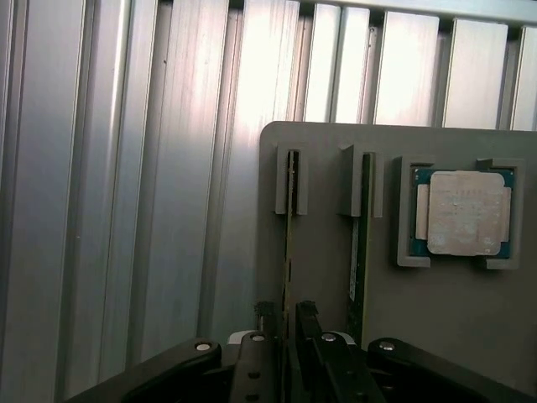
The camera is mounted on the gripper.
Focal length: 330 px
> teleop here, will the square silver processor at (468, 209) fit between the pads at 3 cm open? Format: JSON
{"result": false}
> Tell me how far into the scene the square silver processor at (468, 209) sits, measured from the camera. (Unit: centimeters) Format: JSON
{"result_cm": 16.7}
